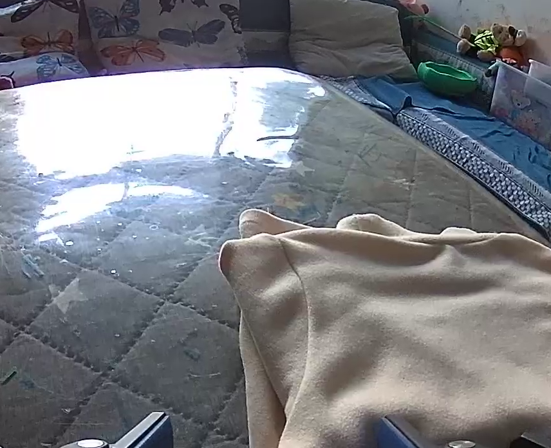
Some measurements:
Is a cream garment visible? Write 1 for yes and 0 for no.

1

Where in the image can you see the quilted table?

(48, 266)

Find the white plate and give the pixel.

no white plate in view

